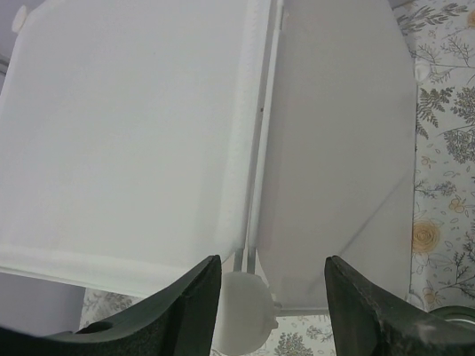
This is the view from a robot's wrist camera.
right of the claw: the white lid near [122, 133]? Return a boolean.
False

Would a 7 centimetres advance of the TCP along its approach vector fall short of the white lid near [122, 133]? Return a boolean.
True

